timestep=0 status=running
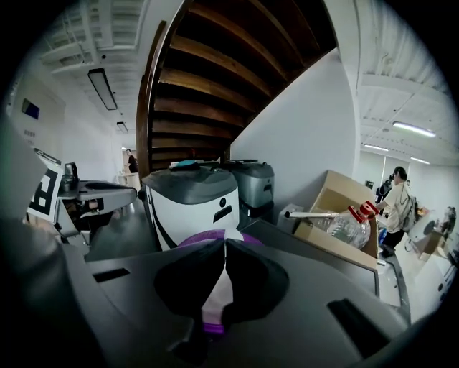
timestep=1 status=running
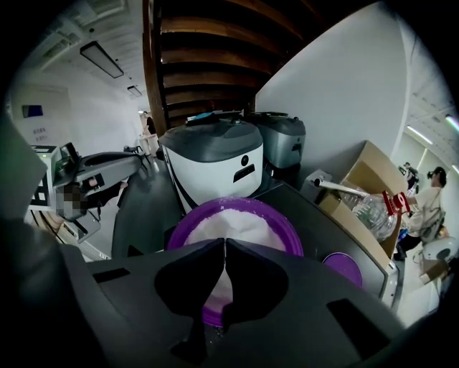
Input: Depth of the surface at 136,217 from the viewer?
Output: 134 cm
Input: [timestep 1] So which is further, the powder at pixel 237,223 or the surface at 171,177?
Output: the surface at 171,177
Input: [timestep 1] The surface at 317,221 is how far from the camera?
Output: 29 cm
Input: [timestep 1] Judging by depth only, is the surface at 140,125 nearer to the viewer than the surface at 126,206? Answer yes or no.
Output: no
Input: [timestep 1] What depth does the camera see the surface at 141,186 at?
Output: 195 cm
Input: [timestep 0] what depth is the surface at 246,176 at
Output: 96 cm
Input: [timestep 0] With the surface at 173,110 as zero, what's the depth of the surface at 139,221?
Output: 87 cm
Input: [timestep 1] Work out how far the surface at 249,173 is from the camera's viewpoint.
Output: 56 cm
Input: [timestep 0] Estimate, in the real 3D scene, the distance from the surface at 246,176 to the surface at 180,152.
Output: 120 cm
